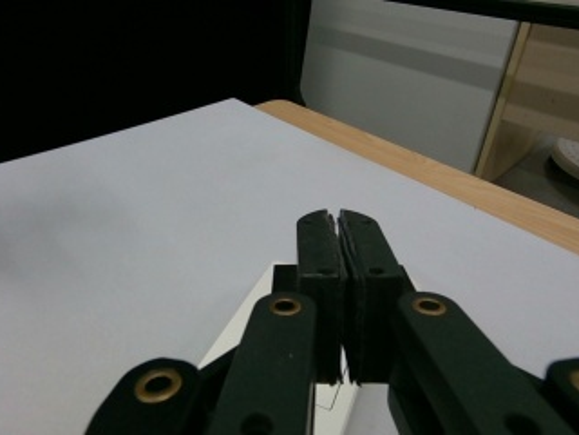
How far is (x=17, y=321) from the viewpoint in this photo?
272mm

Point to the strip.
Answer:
(234,334)

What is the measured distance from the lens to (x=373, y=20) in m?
1.473

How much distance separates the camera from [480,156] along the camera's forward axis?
4.698ft

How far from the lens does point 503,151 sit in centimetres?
152.4

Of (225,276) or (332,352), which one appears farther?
(225,276)

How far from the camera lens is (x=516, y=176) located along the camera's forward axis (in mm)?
1655

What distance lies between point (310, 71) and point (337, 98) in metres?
0.182

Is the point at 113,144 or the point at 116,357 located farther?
the point at 113,144

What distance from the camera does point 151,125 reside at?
0.542 m

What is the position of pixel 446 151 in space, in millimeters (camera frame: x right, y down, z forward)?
(605, -255, 1501)

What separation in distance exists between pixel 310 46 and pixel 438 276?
5.296 feet

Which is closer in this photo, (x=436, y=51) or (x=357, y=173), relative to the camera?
(x=357, y=173)

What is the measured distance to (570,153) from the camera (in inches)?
62.50

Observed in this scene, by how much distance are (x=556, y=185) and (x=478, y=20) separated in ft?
2.590

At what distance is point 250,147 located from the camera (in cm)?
48.9

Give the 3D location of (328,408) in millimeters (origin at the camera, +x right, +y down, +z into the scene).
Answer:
(20, 96, 197)

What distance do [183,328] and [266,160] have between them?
0.808ft
